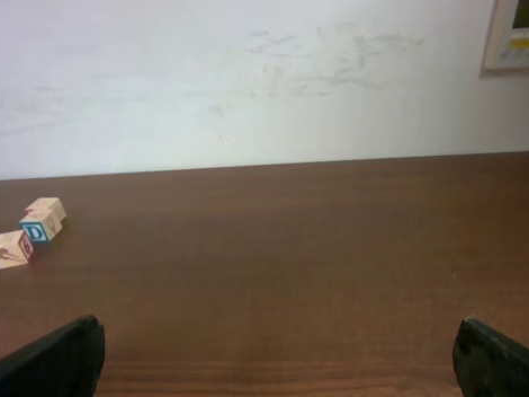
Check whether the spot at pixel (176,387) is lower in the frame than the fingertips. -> yes
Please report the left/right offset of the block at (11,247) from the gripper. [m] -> 0.298 meters left
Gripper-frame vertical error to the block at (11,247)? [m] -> 0.143 meters down
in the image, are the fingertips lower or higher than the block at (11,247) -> lower
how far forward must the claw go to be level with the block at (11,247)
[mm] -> 272 millimeters
